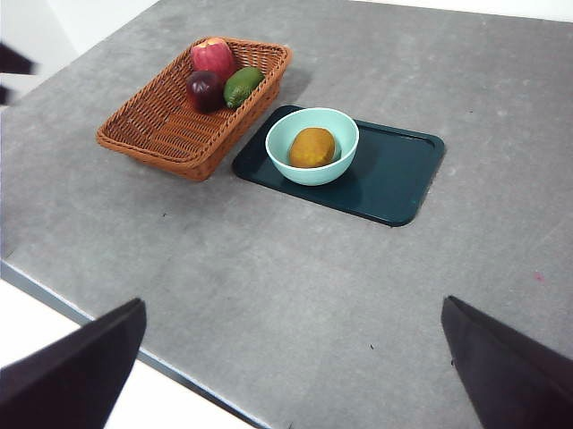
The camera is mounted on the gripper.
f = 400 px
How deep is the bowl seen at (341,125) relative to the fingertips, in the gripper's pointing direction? 44.2 cm
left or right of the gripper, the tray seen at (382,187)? Right
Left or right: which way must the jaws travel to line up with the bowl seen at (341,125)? Right
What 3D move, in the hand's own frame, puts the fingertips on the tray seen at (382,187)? 11.5 cm to the right, 8.6 cm down and 39.6 cm forward
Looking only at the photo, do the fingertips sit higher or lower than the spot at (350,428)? Higher
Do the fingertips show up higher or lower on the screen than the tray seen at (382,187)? Lower
